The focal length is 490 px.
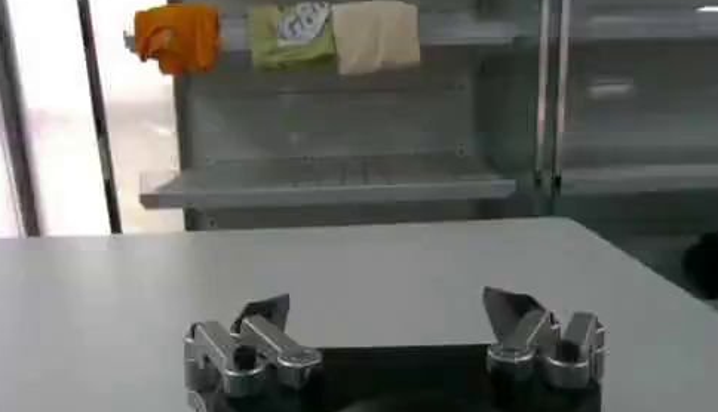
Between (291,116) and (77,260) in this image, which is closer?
(77,260)

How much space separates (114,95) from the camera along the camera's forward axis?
68.14 inches

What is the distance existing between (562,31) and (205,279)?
873 millimetres

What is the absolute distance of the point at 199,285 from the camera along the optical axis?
480mm

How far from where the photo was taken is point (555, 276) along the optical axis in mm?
463

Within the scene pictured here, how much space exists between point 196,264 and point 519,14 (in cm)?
95.4

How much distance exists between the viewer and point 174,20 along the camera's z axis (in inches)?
43.13

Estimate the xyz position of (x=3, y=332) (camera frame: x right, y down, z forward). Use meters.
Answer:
(-0.282, 0.101, 0.399)

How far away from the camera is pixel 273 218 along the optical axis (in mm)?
1545

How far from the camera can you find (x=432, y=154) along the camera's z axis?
1524 mm

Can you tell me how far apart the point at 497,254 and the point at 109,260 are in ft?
1.419

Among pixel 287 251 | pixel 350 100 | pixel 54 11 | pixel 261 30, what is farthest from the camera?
pixel 54 11

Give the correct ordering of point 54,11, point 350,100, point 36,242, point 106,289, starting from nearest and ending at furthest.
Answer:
point 106,289, point 36,242, point 350,100, point 54,11

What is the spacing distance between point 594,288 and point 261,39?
3.002 ft

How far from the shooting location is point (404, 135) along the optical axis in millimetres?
1525

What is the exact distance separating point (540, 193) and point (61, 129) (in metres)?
1.646

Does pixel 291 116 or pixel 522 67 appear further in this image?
pixel 291 116

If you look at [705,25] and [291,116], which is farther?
[291,116]

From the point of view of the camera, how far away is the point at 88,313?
1.405ft

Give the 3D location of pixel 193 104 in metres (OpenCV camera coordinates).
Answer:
(-0.502, -0.309, 1.511)

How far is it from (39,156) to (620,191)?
1.919m

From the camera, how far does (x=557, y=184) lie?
3.549 feet

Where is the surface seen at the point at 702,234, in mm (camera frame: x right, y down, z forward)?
(1115, 94, 1538)
